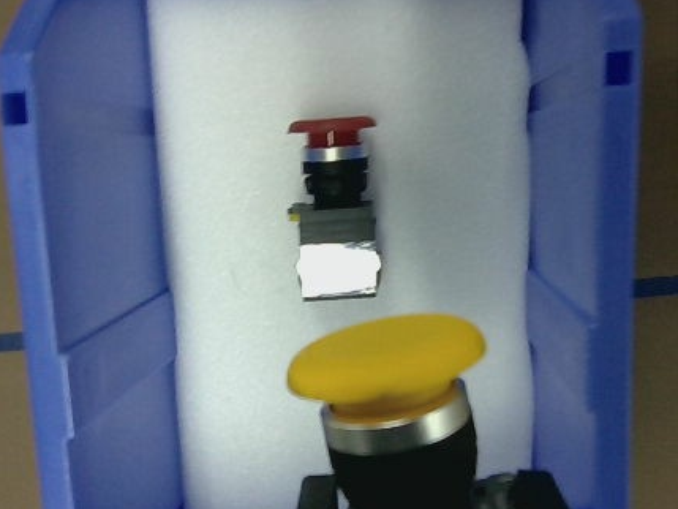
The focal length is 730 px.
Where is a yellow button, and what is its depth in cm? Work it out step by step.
Pixel: (387, 367)
Endpoints: (290, 384), (485, 351)
Apparent span = sqrt((485 - 290)**2 + (384 - 351)**2) = 198 px
Actual span ~ 4.2 cm
Depth = focal length * actual span / apparent span = 730 * 4.2 / 198 = 15.5 cm
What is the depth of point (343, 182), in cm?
32.4
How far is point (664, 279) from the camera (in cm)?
37.2
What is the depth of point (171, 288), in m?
0.35
